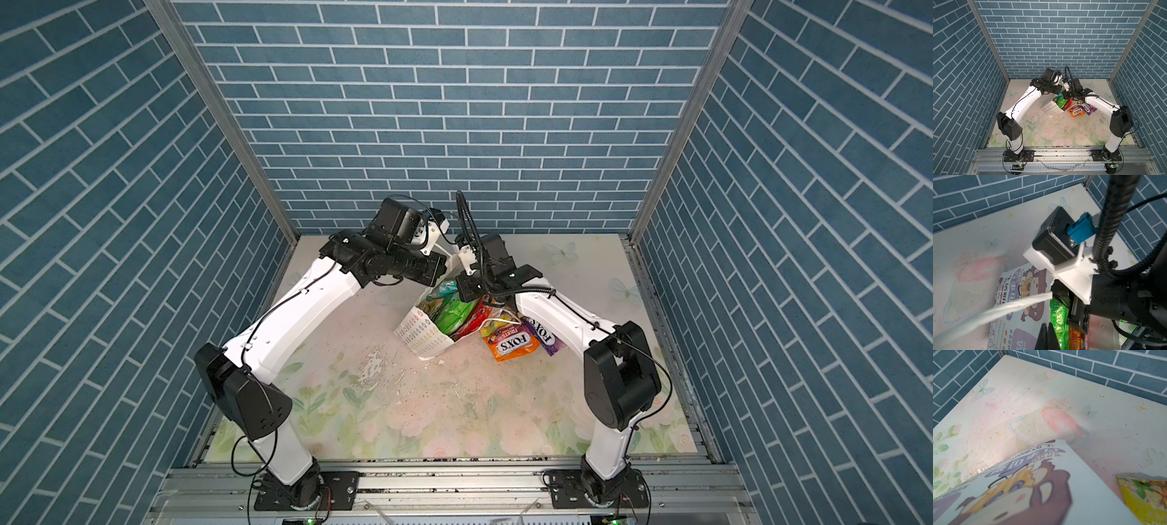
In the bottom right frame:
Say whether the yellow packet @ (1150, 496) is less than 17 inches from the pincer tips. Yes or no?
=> yes
